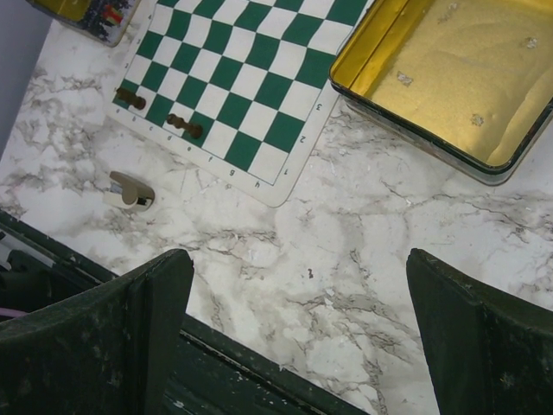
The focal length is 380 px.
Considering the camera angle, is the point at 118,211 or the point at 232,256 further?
the point at 118,211

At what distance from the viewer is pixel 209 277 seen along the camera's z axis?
41.4 centimetres

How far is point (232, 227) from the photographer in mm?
411

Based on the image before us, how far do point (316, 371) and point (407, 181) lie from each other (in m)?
0.191

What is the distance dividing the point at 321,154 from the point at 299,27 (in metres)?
0.151

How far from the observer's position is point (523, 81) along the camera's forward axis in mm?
292

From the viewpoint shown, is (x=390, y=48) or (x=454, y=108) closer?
(x=454, y=108)

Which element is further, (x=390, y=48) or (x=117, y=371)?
(x=390, y=48)

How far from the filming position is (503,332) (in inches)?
2.78

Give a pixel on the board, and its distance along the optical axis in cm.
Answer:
[240,82], 43.8 cm

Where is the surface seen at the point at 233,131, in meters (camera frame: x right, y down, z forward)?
(-0.047, -0.085, 0.430)

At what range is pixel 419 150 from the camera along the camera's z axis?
328 mm

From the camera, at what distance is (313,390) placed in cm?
33.8

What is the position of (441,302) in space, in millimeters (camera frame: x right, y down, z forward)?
(48, 28, 106)

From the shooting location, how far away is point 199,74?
47.1 centimetres

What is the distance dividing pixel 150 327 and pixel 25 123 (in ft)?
2.170

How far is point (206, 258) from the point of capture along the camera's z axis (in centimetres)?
42.1

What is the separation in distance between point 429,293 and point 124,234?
441 mm
